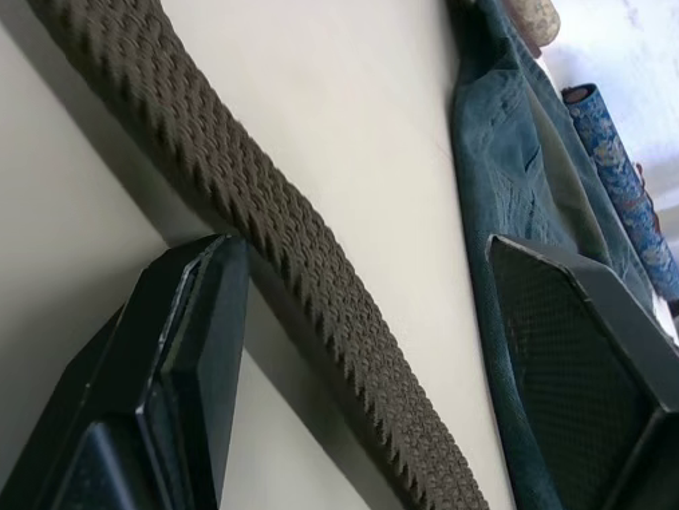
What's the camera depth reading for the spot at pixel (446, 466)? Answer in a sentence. Its depth is about 0.139m.
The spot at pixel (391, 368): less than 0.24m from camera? Yes.
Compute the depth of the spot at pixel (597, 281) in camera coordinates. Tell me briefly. Roughly 0.072m.
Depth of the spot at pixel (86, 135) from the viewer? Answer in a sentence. It's about 0.086m away.
